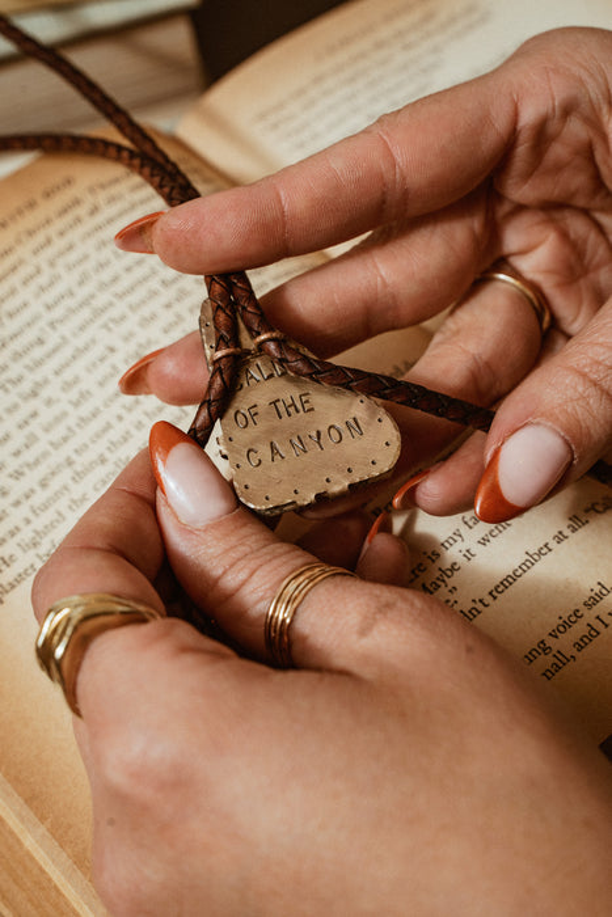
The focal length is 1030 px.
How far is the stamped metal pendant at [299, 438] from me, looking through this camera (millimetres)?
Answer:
203 millimetres
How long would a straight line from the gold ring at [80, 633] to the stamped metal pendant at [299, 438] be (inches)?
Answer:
2.4 inches
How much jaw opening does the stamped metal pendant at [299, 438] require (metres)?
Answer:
0.035 metres
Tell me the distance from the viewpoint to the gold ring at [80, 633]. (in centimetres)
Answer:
16.6 centimetres
